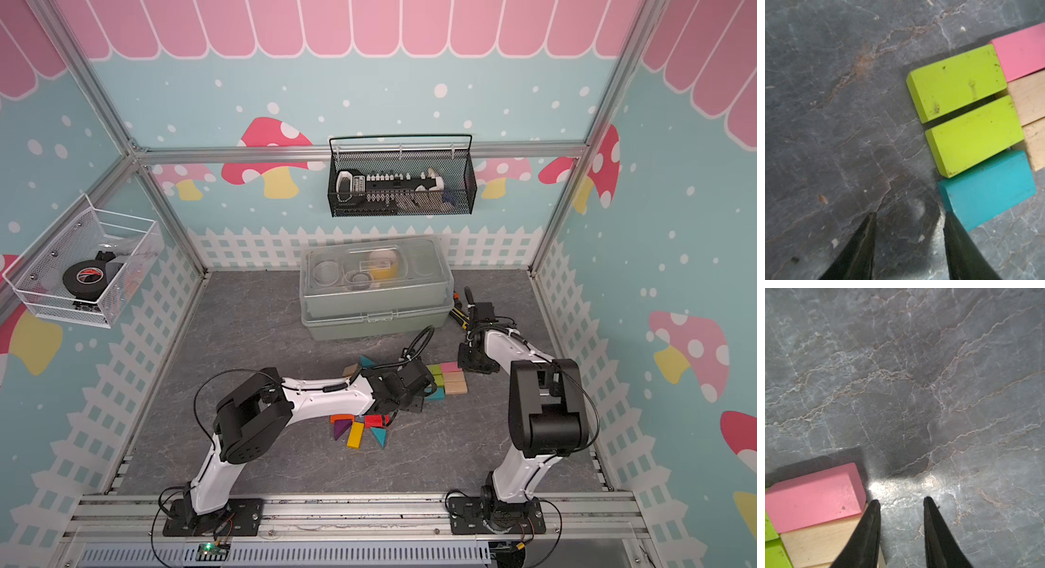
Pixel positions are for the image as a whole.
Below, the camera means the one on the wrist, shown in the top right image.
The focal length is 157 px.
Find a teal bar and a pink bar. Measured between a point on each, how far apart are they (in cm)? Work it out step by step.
Teal bar: at (988, 189), depth ~ 9.7 cm
Pink bar: at (1029, 48), depth ~ 11.0 cm
Difference across the image ~ 9.6 cm
Depth difference = 11.0 - 9.7 = 1.3 cm
Total distance = sqrt(difference across the image**2 + depth difference**2) = sqrt(9.6**2 + 1.3**2) = 9.7 cm
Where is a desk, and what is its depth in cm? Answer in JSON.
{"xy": [804, 97], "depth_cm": 9.2}
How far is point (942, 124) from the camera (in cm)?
9.4
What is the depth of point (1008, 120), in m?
0.103
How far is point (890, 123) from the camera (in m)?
0.102
